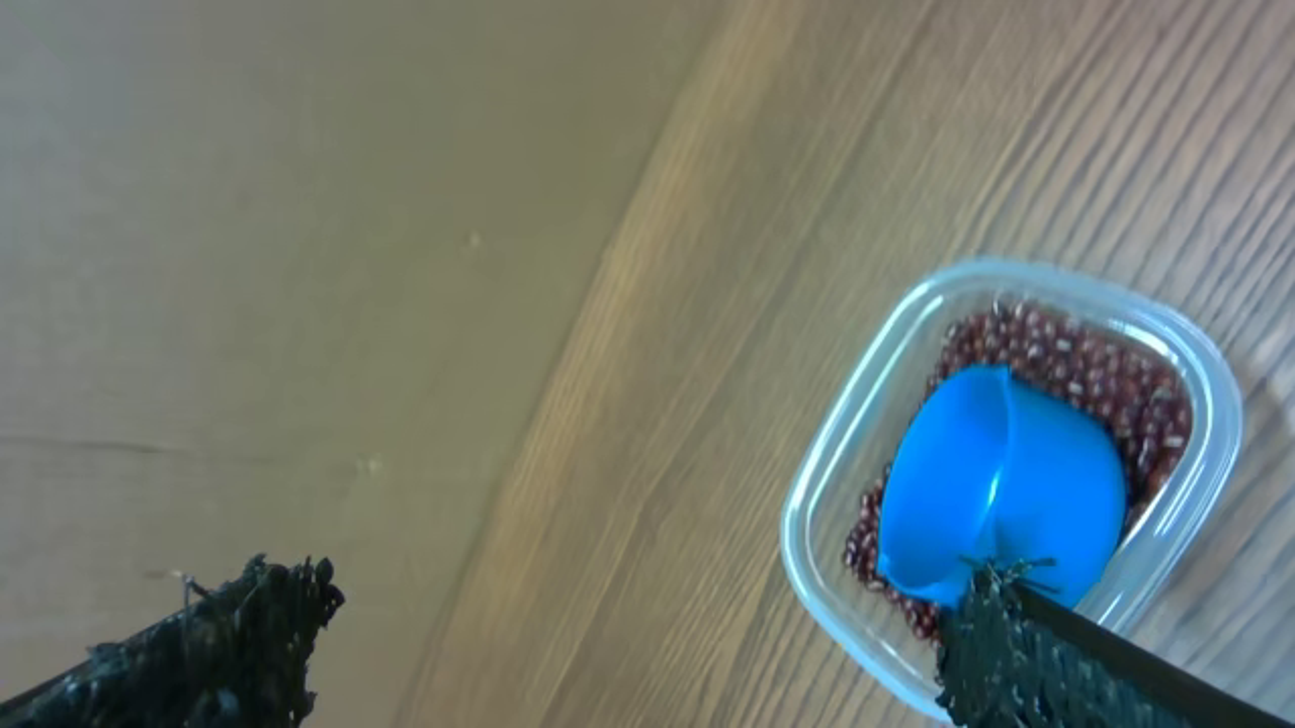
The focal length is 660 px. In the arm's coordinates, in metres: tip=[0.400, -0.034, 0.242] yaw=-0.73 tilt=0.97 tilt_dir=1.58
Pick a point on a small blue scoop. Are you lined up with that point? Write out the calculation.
Small blue scoop: at (1004, 486)
Where the gripper would land if it went straight down: (987, 555)
Gap right in the image ~ 0.007 m
Gap up in the image ~ 0.020 m
Image right, in the arm's axes = (cos(yaw), sin(yaw)) = (cos(-0.73), sin(-0.73)) = (0.745, -0.667)
Image up, in the arm's axes = (-sin(yaw), cos(yaw)) = (0.667, 0.745)
Move = gap right * image right + gap up * image up = 0.007 * (0.745, -0.667) + 0.020 * (0.667, 0.745) = (0.019, 0.010) m
New position = tip + move = (0.400, -0.034) + (0.019, 0.010) = (0.419, -0.024) m
Distance to move = sqrt(0.019**2 + 0.010**2) = 0.021 m
Lined up (within 0.02 m)? 0.021 >= 0.02, so no
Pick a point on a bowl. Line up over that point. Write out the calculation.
Bowl: at (860, 431)
Where the gripper would land if it went straight down: (987, 555)
Gap right in the image ~ -0.058 m
Gap up in the image ~ 0.046 m
Image right, in the arm's axes = (cos(yaw), sin(yaw)) = (cos(-0.73), sin(-0.73)) = (0.745, -0.667)
Image up, in the arm's axes = (-sin(yaw), cos(yaw)) = (0.667, 0.745)
Move = gap right * image right + gap up * image up = -0.058 * (0.745, -0.667) + 0.046 * (0.667, 0.745) = (-0.013, 0.073) m
New position = tip + move = (0.400, -0.034) + (-0.013, 0.073) = (0.387, 0.039) m
Distance to move = sqrt((-0.013)**2 + 0.073**2) = 0.074 m
Lined up to begin with (within 0.02 m)? 0.074 >= 0.02, so no
